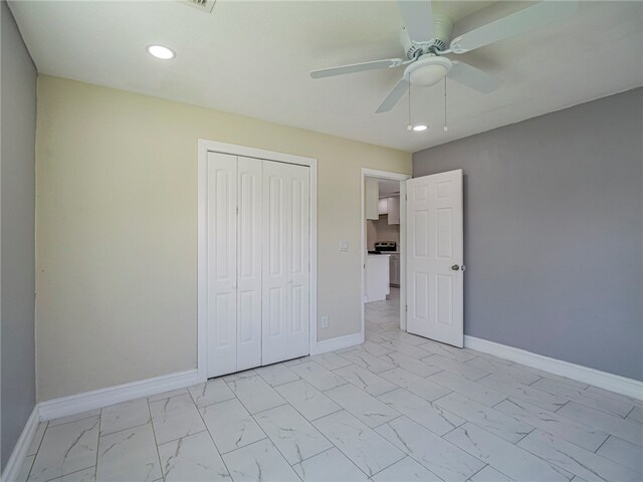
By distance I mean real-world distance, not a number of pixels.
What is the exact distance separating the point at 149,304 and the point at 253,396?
3.83 feet

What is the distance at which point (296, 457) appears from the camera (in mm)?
1823

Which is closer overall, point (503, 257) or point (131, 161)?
point (131, 161)

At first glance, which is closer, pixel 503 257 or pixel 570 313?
pixel 570 313

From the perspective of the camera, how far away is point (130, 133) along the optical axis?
8.18ft

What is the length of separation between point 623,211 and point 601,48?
136 centimetres

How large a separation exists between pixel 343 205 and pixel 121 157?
88.9 inches

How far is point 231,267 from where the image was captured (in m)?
2.93

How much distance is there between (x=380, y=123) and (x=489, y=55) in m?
1.26

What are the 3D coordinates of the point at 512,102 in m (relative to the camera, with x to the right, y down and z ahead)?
(1.73, -1.25, 2.74)

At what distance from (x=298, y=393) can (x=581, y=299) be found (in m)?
2.68

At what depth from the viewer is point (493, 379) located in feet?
9.27

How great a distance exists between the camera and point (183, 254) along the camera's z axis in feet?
8.83

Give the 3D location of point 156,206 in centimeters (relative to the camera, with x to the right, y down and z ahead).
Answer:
(-141, -29, 258)

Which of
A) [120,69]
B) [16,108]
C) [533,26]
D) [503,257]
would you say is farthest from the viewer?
[503,257]

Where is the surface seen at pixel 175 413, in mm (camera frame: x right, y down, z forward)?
(-1100, 1297, 2283)

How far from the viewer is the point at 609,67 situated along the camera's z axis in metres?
2.18

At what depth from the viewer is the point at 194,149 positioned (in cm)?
275

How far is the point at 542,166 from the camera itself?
3.04m

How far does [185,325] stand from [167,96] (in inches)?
78.6

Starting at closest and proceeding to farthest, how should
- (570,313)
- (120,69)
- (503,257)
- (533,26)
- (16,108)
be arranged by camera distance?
(533,26) < (16,108) < (120,69) < (570,313) < (503,257)

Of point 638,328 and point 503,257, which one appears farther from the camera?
point 503,257

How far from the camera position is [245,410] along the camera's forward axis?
232 cm
